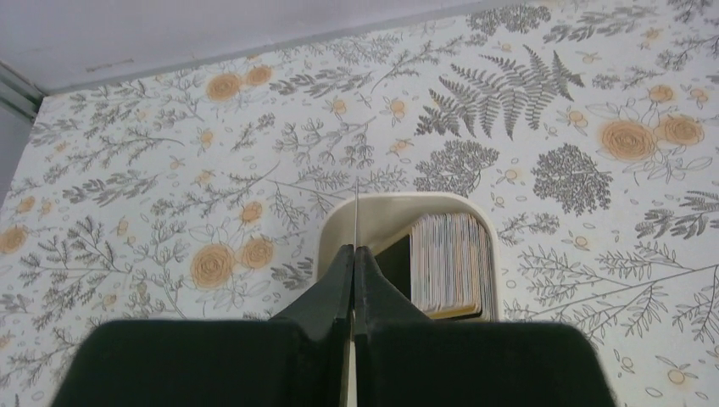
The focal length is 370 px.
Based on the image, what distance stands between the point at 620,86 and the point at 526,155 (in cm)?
11.0

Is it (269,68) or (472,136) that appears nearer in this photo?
(472,136)

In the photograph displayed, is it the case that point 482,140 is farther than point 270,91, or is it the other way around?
point 270,91

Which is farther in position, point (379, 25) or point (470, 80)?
point (379, 25)

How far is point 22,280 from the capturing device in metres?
0.333

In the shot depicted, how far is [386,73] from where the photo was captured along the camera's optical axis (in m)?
0.365

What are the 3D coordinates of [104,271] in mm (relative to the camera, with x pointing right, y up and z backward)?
(-229, -57, -322)

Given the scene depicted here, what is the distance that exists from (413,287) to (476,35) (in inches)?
11.42

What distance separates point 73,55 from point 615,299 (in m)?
0.584

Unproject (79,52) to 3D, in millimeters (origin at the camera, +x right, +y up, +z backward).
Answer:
(-322, 177, -411)

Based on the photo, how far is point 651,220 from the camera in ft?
0.867

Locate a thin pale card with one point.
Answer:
[357,212]

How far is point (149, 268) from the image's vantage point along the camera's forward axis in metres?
0.316

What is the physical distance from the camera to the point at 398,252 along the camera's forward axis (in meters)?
0.221

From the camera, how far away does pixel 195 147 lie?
1.196 ft

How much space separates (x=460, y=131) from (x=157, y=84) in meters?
0.343

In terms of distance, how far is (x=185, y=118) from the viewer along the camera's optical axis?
384 mm

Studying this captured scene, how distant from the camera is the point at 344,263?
12.2 centimetres
